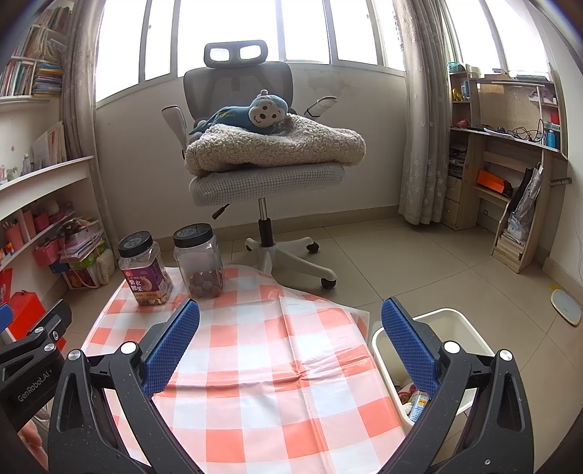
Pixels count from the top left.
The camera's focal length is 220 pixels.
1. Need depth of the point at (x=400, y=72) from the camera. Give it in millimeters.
I'd estimate 1140 mm.
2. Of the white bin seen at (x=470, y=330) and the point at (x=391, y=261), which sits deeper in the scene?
The point at (x=391, y=261) is more distant.
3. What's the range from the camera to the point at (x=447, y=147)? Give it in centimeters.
I'd estimate 112.2 cm.
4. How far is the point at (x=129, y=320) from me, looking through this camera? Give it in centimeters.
41.6 cm or so.
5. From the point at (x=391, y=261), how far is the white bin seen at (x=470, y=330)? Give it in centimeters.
About 75.4 cm, straight-line.
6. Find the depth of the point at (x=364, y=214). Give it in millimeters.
It's about 1513 mm away.
